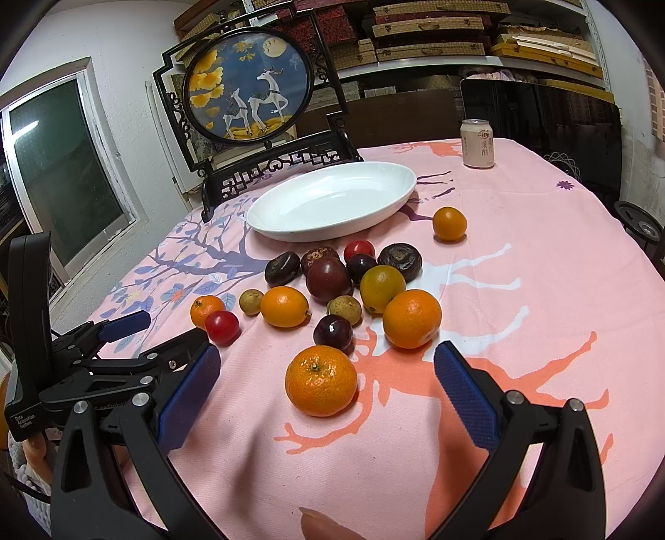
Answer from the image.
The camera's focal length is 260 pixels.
At which pixel can you see a big tangerine, and how far away, in inches? Return JSON.
Answer:
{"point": [321, 380], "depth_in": 5.3}
The dark plum @ (333, 331) is how far from the camera, in inches? Return JSON.
Answer:
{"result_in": 6.8}
Where in the image do you see a yellow-green fruit, and how far from the camera (in inches)? Return JSON.
Answer:
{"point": [381, 288], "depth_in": 7.5}
